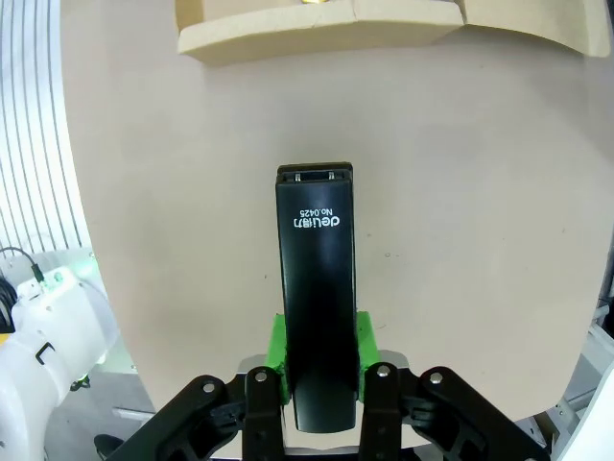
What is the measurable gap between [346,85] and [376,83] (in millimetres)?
25

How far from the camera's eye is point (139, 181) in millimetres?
290

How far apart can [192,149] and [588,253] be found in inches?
17.51

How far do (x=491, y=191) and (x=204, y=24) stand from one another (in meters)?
0.28

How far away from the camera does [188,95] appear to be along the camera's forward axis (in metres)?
0.27

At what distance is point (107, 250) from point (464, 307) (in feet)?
1.23

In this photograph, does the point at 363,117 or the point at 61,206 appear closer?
the point at 363,117

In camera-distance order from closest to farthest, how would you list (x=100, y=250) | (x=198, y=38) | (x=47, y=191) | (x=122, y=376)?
(x=198, y=38)
(x=100, y=250)
(x=47, y=191)
(x=122, y=376)

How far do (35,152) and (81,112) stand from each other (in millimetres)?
245

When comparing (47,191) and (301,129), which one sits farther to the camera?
(47,191)

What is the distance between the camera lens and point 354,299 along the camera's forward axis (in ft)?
0.40

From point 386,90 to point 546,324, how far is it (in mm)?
331

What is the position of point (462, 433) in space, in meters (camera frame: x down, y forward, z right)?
(0.056, 0.082, 0.045)

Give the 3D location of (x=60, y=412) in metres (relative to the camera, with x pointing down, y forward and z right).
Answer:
(1.093, 1.587, -1.543)

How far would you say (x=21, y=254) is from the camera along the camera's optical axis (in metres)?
0.46

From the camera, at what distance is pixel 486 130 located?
0.28 meters

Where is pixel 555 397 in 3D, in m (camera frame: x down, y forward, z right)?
(0.243, 0.393, 0.382)

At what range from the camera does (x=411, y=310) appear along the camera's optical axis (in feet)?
1.09

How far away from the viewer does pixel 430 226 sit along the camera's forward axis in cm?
30.4

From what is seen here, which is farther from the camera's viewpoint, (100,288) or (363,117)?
(100,288)

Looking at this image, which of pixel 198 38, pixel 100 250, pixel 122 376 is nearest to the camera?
pixel 198 38

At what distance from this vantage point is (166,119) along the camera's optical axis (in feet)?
0.90

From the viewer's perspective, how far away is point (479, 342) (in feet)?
1.14
